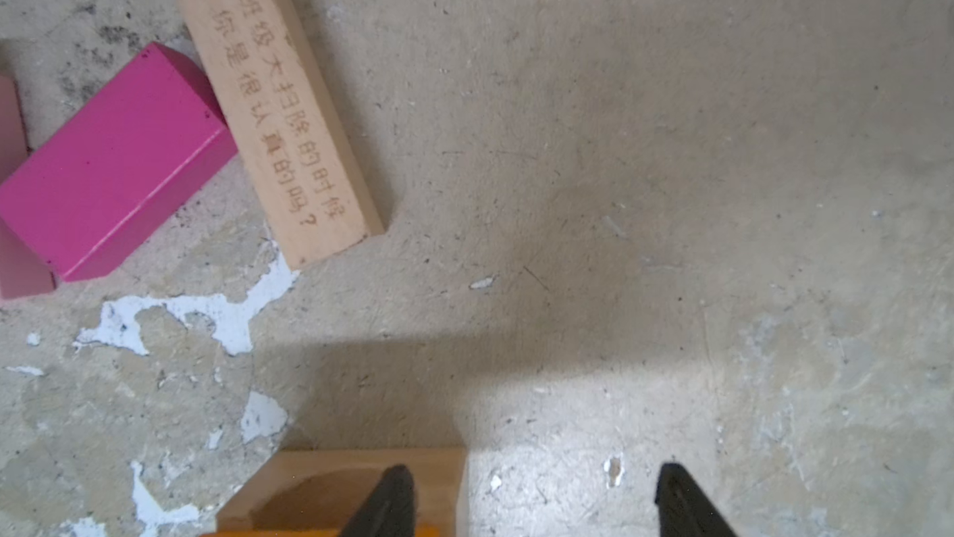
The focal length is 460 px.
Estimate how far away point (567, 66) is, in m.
0.139
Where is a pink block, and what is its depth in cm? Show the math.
Pixel: (144, 144)
Endpoints: (34, 249), (208, 82)
Size in the image = √((208 - 34)² + (249 - 82)²) = 241 px
Real size ≈ 6.2 cm
Depth = focal length · real size / size in the image = 460 · 6.2 / 241 = 11.8 cm
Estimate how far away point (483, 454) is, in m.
0.144
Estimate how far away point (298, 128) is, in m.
0.124
